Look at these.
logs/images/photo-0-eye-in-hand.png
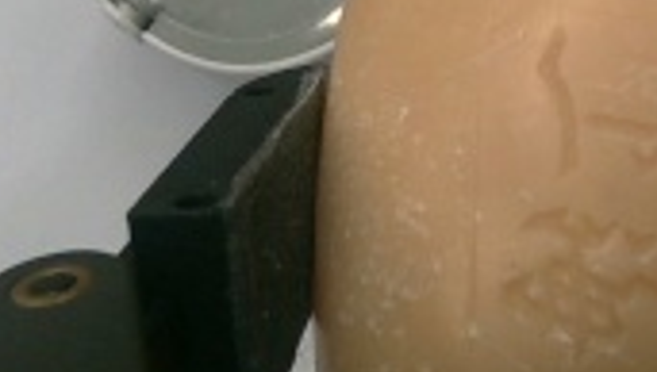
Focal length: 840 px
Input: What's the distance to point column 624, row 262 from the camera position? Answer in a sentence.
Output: From where the picture was taken, point column 624, row 262 is about 7 cm away.
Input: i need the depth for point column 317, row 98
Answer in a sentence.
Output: From the look of it, point column 317, row 98 is 10 cm from the camera.
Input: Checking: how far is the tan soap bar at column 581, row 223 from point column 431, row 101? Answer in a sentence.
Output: In the real scene, the tan soap bar at column 581, row 223 and point column 431, row 101 are separated by 2 cm, point to point.
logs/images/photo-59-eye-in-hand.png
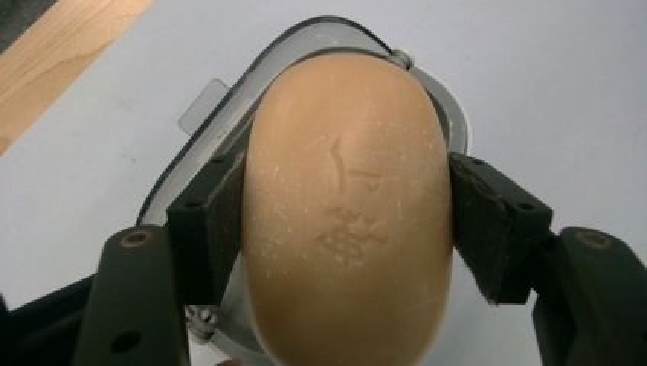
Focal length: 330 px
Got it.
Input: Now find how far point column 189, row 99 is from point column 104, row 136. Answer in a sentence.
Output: A straight line from point column 104, row 136 to point column 189, row 99 would be 5 cm long.
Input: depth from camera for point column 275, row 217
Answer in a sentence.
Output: From the lens, point column 275, row 217 is about 8 cm away.
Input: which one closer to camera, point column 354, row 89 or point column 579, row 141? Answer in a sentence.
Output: Comparing point column 354, row 89 with point column 579, row 141, the nearer to the camera is point column 354, row 89.
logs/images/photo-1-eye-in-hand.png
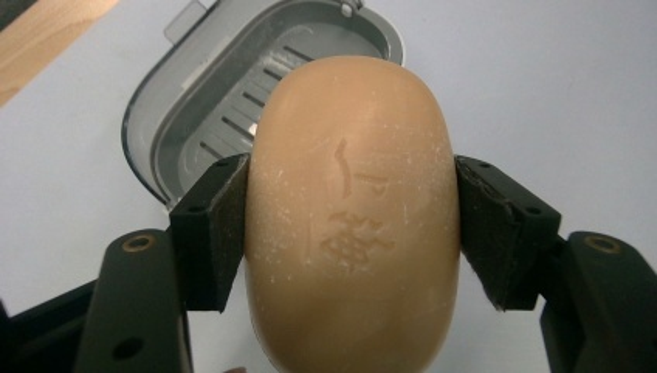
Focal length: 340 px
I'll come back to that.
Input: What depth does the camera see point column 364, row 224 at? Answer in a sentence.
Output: The depth of point column 364, row 224 is 8 cm.
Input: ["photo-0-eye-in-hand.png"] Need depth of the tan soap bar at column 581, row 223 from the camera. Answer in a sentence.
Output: The depth of the tan soap bar at column 581, row 223 is 8 cm.
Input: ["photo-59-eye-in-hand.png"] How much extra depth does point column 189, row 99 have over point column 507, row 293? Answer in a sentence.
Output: Along the optical axis, point column 189, row 99 is offset behind point column 507, row 293 by 10 cm.
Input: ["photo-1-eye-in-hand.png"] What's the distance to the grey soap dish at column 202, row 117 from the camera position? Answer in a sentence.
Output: In camera coordinates, the grey soap dish at column 202, row 117 has a depth of 17 cm.
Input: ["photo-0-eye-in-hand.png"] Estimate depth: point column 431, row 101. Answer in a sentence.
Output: The range from the camera to point column 431, row 101 is 8 cm.
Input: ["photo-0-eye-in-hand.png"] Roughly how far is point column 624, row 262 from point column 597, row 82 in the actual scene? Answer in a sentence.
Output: The estimated distance from point column 597, row 82 to point column 624, row 262 is 2 cm.
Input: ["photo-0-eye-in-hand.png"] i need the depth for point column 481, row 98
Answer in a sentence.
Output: The photo places point column 481, row 98 at a depth of 8 cm.
